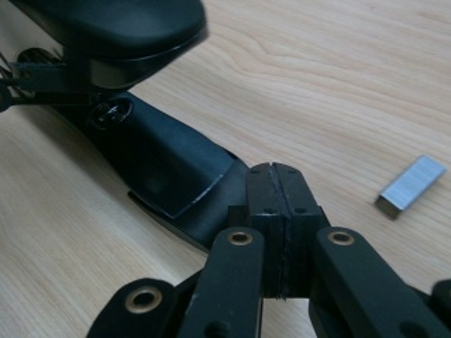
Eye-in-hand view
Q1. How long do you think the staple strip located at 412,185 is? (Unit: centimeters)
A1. 3.7 cm.

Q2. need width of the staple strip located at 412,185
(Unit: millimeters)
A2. 13 mm.

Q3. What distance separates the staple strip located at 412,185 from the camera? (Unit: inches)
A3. 5.7 in.

